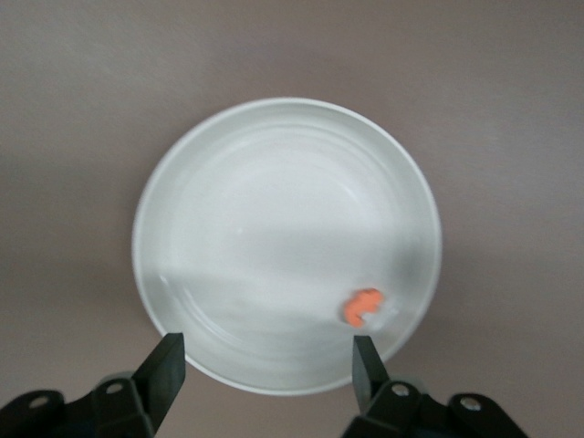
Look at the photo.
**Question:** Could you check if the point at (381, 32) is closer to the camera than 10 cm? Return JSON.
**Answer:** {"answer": false}

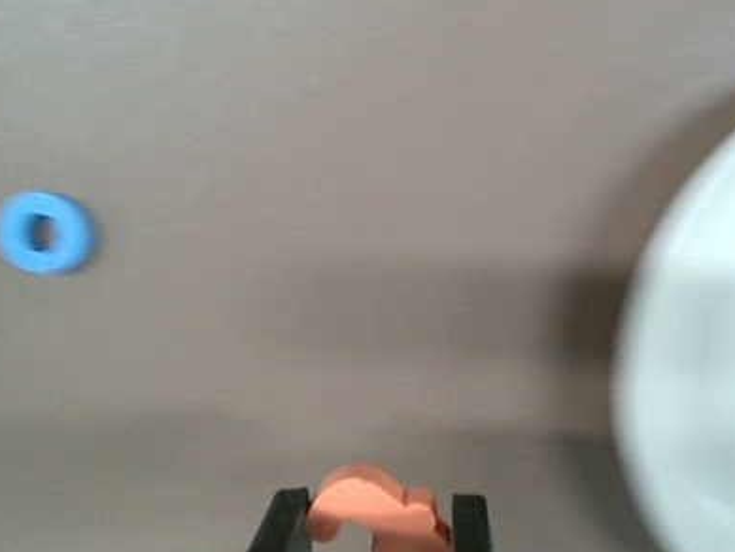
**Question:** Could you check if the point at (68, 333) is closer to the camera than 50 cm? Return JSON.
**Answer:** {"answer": true}

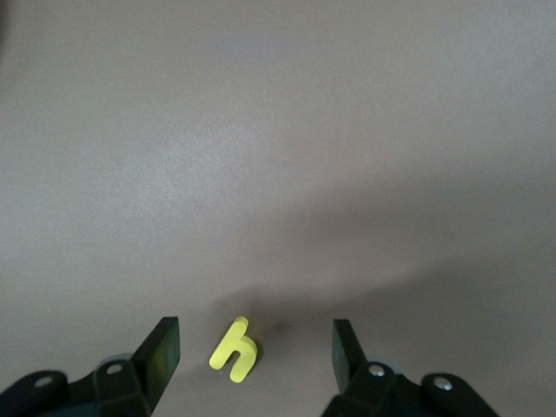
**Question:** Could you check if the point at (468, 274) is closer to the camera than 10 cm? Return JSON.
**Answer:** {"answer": false}

